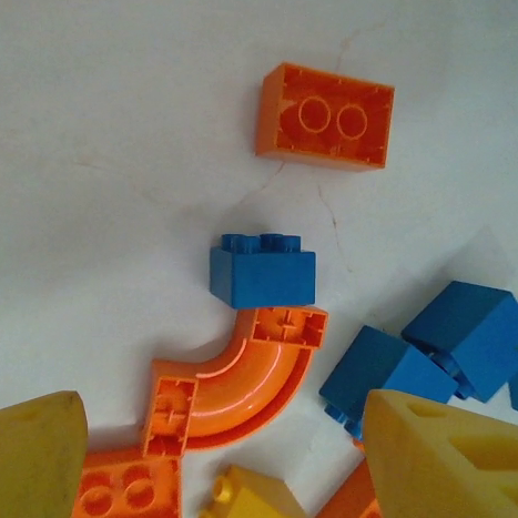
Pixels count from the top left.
<question>When a scanner sweeps this picture from top to bottom, does it reach the orange square lego near column 323, row 119 later than the blue brick near column 379, row 362?
A) no B) yes</question>
<answer>A) no</answer>
<question>After rotating the photo 90 degrees counterclockwise, is the blue brick near column 379, row 362 higher or lower than the blue lego near column 264, row 271?
A) lower B) higher</question>
<answer>B) higher</answer>
<question>If the blue lego near column 264, row 271 drifted to the right in the image, would it gain clearance from the blue brick near column 379, row 362?
A) yes B) no</question>
<answer>B) no</answer>
